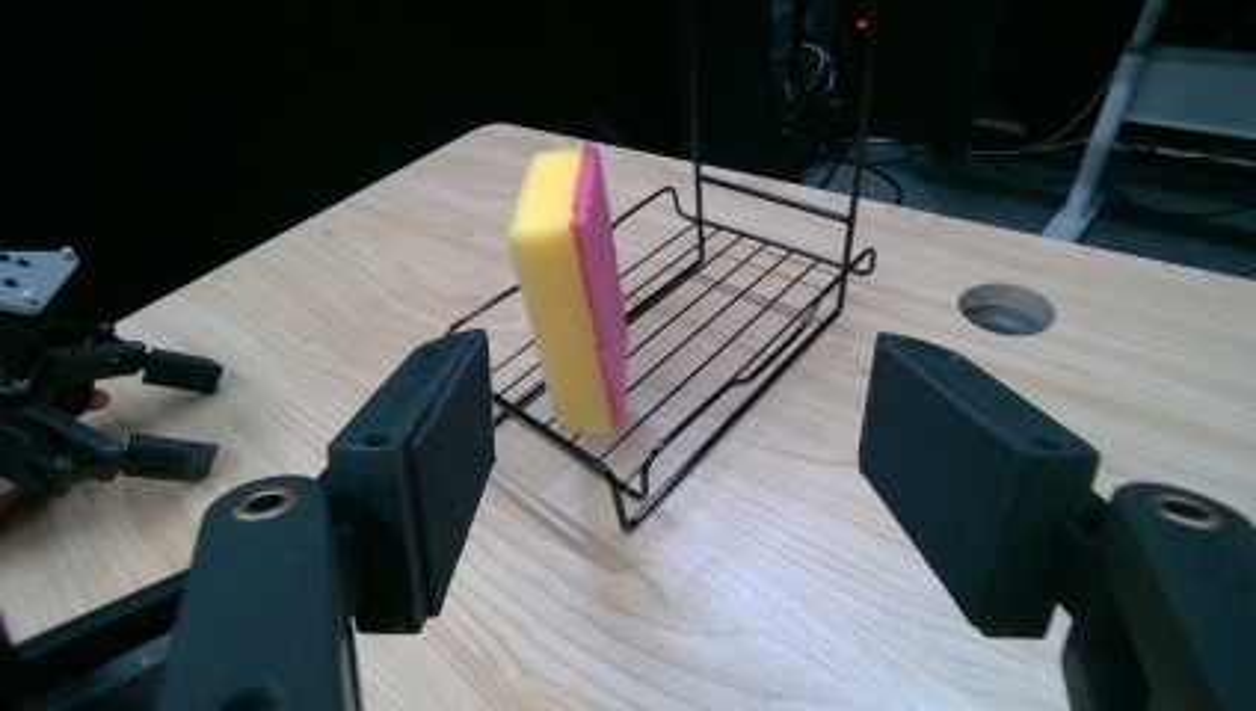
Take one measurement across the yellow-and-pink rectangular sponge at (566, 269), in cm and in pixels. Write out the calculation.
Actual size ≈ 12.1 cm
Opposite edges: (547, 151), (592, 429)
Apparent size = √((592 - 547)² + (429 - 151)²) = 282 px
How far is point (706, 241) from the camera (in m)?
0.468
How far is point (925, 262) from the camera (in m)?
0.414
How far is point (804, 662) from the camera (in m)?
0.242
